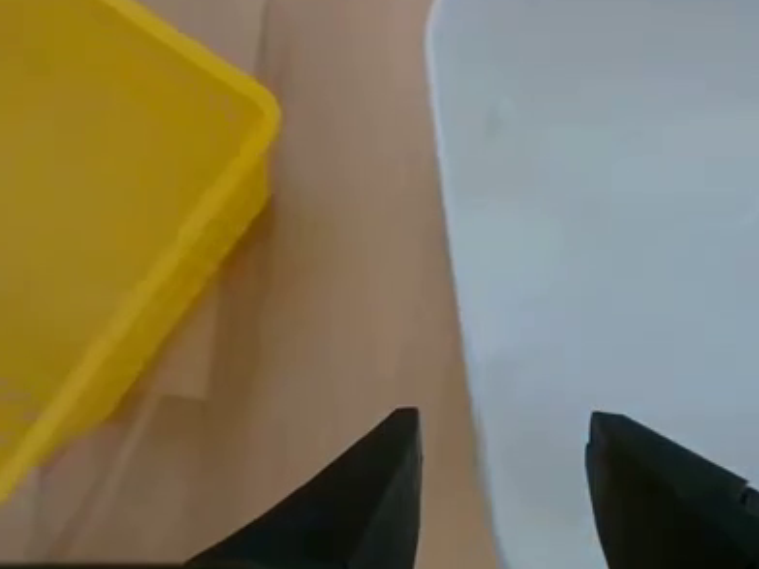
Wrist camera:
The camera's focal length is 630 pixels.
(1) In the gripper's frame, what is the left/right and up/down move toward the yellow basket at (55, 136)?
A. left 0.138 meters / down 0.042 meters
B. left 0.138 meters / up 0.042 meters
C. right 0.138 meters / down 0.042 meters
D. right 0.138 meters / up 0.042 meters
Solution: B
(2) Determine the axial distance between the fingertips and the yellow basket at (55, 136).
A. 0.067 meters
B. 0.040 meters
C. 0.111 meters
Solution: C
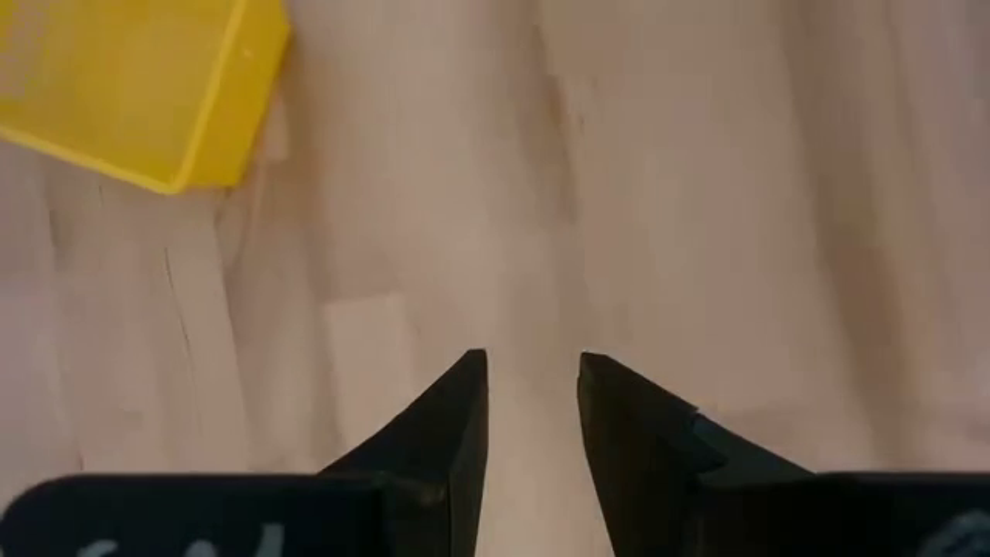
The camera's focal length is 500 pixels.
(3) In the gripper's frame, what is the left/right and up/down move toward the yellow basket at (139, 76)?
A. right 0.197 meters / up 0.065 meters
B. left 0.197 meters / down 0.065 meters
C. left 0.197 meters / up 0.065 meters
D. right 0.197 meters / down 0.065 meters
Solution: C
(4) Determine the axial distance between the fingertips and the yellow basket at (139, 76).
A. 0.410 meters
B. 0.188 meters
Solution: B
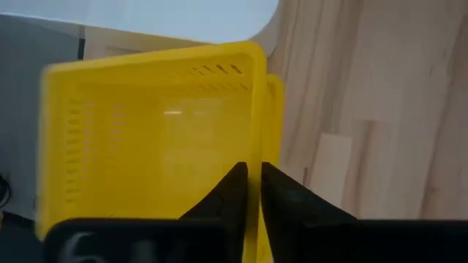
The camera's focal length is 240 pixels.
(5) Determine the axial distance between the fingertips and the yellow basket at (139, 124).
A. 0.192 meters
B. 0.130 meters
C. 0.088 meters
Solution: C
